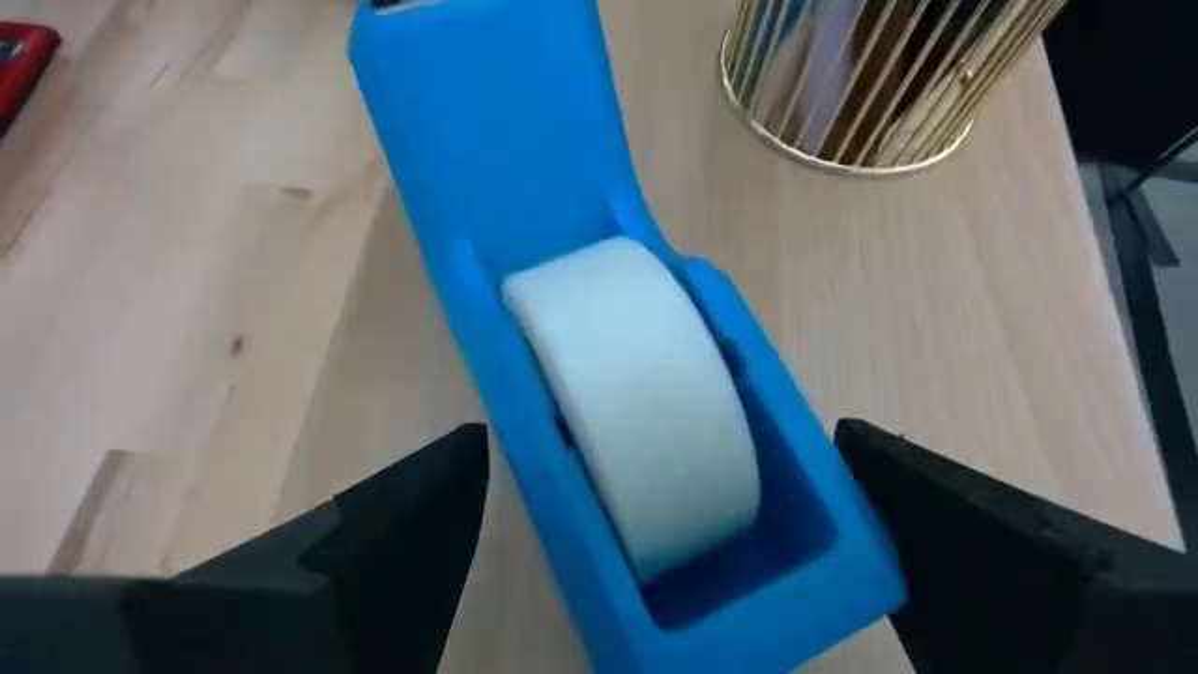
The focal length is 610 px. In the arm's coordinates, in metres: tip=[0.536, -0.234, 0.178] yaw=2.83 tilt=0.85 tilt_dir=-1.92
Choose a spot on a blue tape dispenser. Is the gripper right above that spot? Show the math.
Blue tape dispenser: pixel (599, 356)
Where the gripper would land: (660, 443)
Offset right in the picture ≈ -0.012 m
Offset up in the picture ≈ 0.001 m
Picture right, in the arm's axes = (cos(yaw), sin(yaw)) = (cos(2.83), sin(2.83)) = (-0.952, 0.307)
Picture up, in the arm's axes = (-sin(yaw), cos(yaw)) = (-0.307, -0.952)
Move = offset right × picture right + offset up × picture up = -0.012 × (-0.952, 0.307) + 0.001 × (-0.307, -0.952) = (0.011, -0.005) m
Goal = tip + move = (0.536, -0.234) + (0.011, -0.005) = (0.547, -0.239) m
Length of the move = √(0.011² + (-0.005)²) = 0.012 m
Lined up (within 0.02 m)? 0.012 < 0.02, so yes
